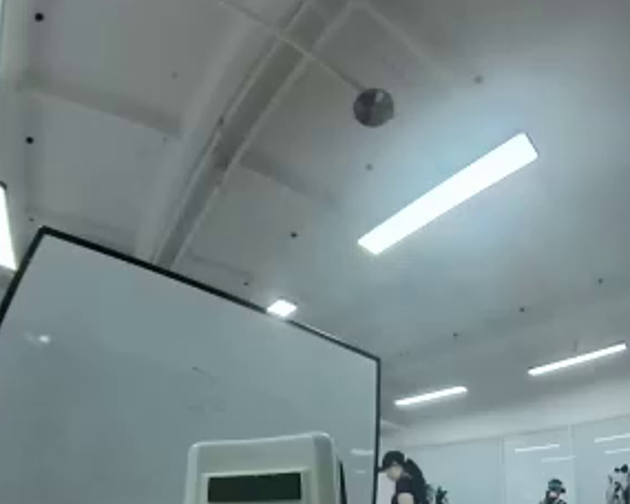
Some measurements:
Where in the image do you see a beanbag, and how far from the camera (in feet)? I can't answer that: there isn't a beanbag in the photo.
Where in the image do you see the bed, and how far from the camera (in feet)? The camera can't see the bed from here.
